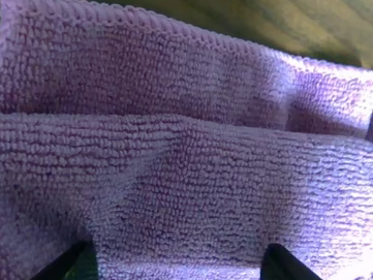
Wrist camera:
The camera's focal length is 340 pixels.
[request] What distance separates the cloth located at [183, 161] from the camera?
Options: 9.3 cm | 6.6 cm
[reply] 9.3 cm
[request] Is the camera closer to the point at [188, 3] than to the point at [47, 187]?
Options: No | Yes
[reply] No
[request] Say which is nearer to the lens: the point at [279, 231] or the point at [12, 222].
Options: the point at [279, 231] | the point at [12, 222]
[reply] the point at [12, 222]
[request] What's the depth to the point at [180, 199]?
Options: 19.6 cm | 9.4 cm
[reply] 9.4 cm
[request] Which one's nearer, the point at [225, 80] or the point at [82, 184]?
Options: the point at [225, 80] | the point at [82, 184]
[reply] the point at [82, 184]
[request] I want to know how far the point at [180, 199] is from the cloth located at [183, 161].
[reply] 1.1 cm
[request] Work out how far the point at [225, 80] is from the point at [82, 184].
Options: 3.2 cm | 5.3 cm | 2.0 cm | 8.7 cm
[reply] 5.3 cm
